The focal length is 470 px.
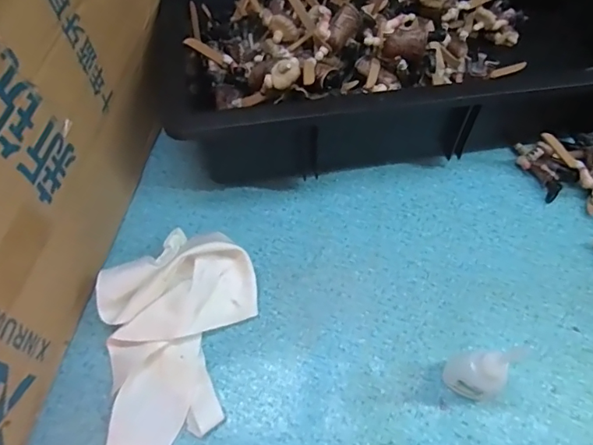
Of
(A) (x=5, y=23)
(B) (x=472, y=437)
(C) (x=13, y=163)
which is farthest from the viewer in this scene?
(B) (x=472, y=437)

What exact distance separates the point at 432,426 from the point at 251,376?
12.5 cm

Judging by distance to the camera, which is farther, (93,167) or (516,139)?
(516,139)

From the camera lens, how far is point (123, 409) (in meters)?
0.33

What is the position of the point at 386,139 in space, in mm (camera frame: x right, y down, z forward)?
(81, -74, 412)

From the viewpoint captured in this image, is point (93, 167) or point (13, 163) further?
point (93, 167)

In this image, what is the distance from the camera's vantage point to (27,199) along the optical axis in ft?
0.88

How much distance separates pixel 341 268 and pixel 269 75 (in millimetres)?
156

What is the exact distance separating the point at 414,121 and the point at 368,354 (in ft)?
0.65

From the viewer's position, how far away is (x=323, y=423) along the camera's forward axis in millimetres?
322

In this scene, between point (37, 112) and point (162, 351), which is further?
point (162, 351)

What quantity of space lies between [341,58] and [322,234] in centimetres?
15.2

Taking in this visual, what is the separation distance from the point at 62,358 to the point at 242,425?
5.13 inches

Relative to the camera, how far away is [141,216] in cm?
40.2

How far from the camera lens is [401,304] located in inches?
14.10

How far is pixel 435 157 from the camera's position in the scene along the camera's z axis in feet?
1.35

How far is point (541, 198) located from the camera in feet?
1.30

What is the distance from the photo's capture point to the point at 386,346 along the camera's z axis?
1.130 ft

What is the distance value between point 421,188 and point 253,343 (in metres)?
0.19

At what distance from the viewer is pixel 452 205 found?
395mm

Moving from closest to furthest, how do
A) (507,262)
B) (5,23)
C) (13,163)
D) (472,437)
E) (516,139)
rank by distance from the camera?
(5,23)
(13,163)
(472,437)
(507,262)
(516,139)

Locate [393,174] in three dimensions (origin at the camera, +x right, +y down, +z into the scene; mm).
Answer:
(87, -43, 412)

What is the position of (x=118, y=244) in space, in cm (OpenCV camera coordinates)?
(-13.5, 1.5, 38.9)
